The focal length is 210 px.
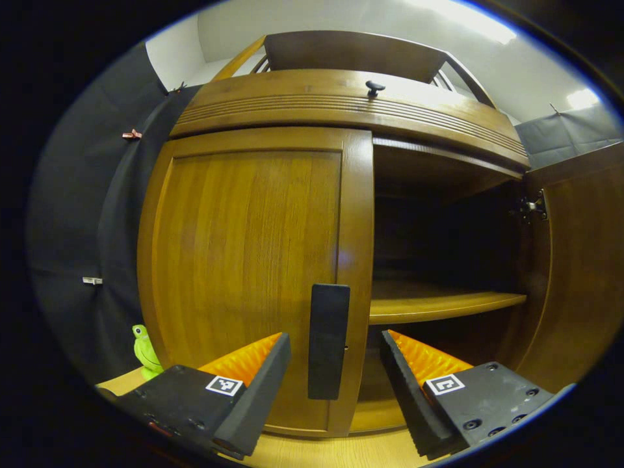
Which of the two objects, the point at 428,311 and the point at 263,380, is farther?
the point at 428,311

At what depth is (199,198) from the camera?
0.21 metres

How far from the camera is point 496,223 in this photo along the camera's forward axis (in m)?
0.27

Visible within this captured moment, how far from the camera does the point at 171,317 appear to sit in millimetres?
193

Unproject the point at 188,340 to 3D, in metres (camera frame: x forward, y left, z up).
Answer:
(0.191, 0.157, -0.145)

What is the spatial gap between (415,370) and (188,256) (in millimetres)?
235

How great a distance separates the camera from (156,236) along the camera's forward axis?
0.20m

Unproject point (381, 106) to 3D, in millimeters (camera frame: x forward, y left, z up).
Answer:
(211, -85, 188)

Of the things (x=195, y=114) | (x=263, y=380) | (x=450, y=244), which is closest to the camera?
(x=263, y=380)

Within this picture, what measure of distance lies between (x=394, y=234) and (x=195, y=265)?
1.643 ft

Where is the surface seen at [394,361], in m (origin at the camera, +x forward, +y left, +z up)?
(0.094, -0.047, -0.085)

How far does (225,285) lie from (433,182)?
39.2cm

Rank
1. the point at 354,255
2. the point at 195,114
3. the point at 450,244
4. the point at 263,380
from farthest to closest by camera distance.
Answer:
the point at 450,244, the point at 195,114, the point at 354,255, the point at 263,380

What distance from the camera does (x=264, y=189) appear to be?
20.6 centimetres

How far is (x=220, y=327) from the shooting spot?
19.3 centimetres

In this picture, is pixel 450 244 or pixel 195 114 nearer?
pixel 195 114

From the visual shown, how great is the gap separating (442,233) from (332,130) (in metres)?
0.47

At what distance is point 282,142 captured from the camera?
20.6 cm

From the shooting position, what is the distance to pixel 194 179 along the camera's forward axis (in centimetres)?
21.0

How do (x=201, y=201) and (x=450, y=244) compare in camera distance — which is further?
(x=450, y=244)

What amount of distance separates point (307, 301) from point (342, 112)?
24.5 centimetres

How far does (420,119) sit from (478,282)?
368mm

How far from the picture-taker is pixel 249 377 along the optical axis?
0.08m
